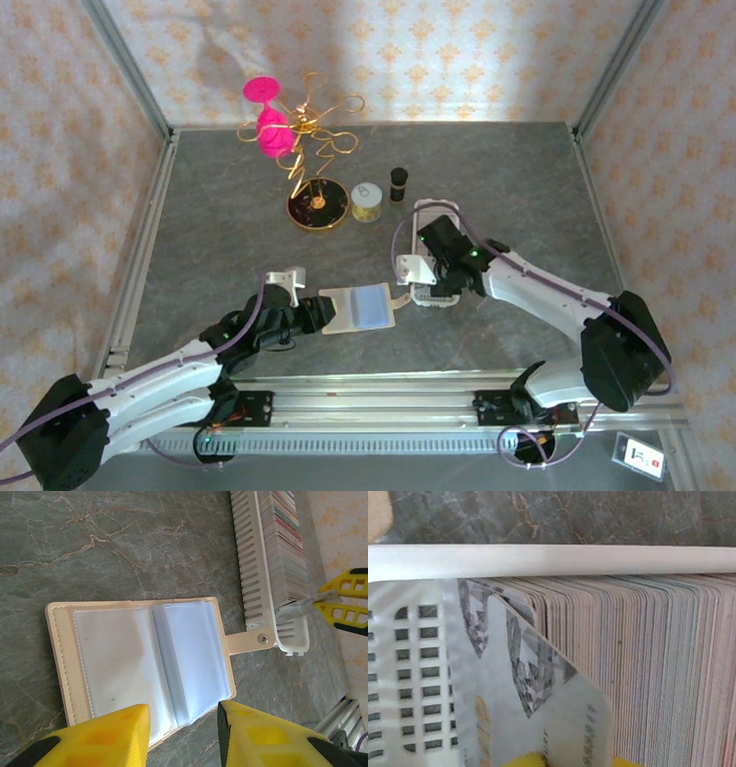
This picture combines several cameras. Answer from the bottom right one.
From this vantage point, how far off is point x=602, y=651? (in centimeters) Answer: 10.7
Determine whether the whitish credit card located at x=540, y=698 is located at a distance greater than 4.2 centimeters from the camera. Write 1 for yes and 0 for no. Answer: 1
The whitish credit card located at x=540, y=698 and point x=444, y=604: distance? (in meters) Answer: 0.065
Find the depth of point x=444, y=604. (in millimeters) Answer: 136
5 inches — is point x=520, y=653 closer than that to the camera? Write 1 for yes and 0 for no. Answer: 1
